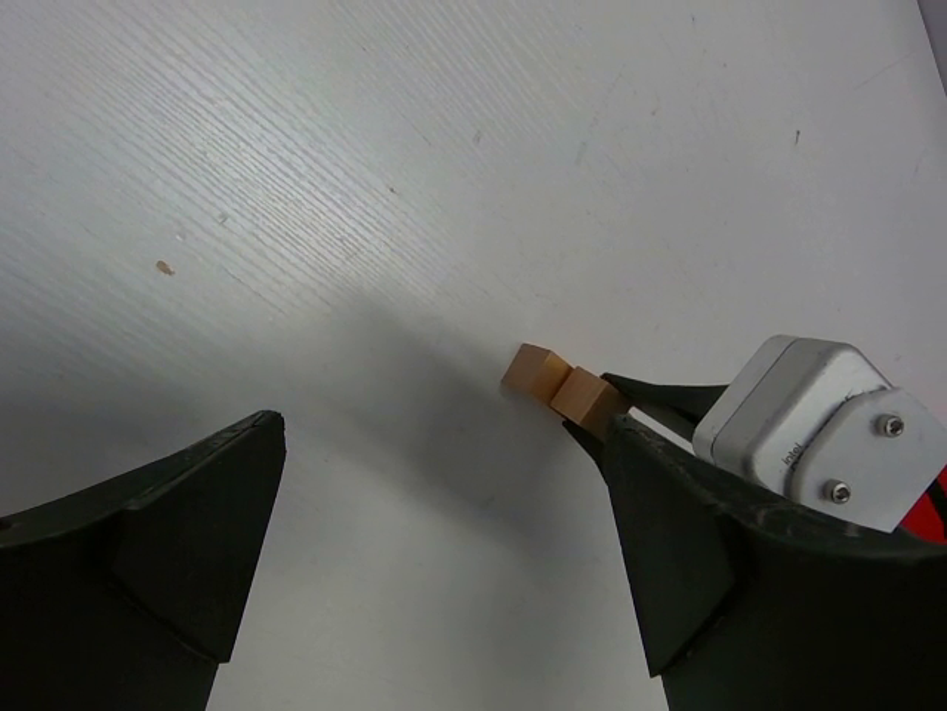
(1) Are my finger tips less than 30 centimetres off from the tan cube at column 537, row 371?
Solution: yes
